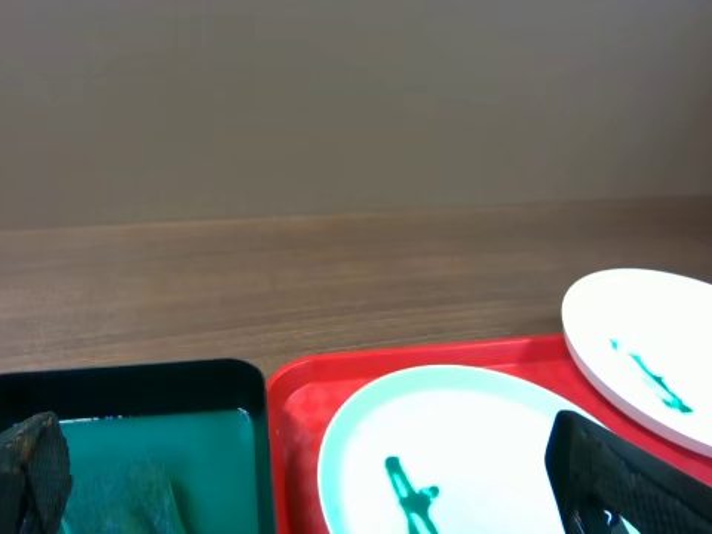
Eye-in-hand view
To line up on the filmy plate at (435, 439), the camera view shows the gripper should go down.
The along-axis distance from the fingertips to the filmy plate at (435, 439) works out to 6.1in.
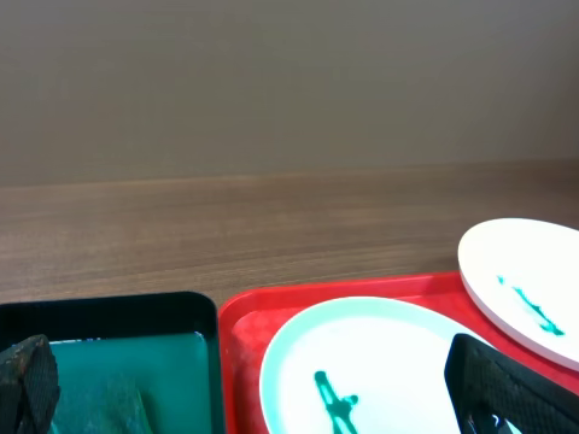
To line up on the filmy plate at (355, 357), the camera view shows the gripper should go down.
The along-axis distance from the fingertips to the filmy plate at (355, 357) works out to 6.1in.
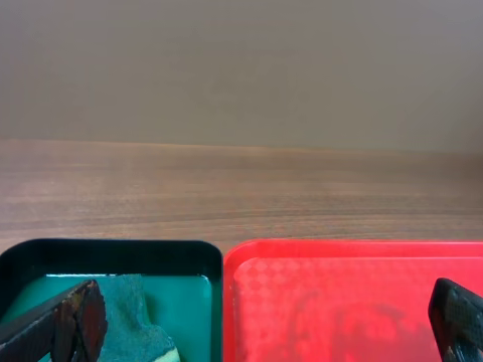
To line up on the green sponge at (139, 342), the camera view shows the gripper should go down.
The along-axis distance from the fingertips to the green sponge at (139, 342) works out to 3.2in.
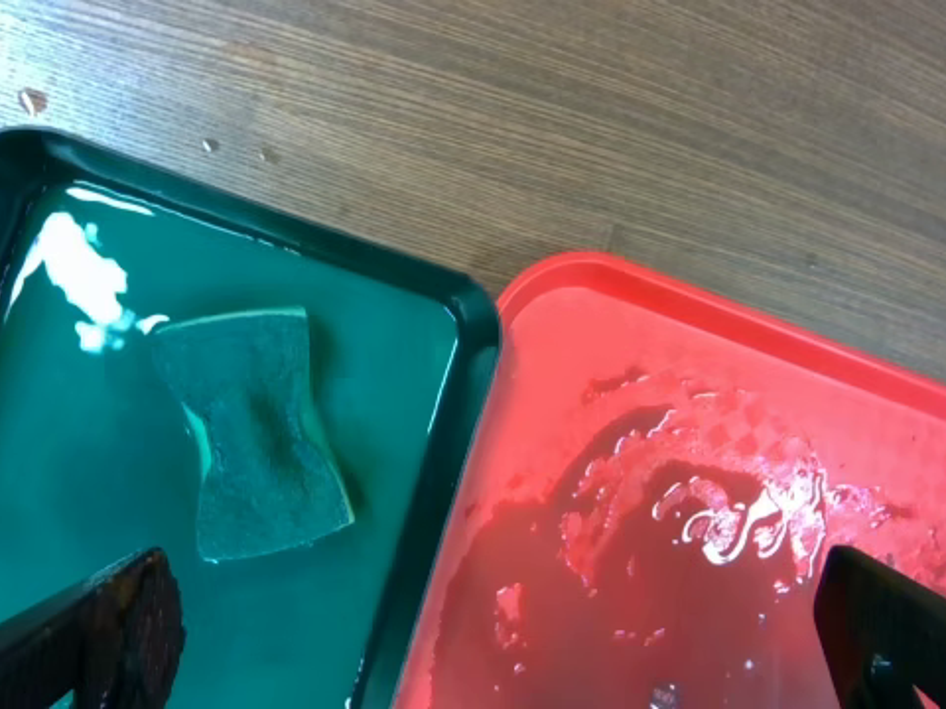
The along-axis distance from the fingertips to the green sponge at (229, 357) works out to 6.0in.
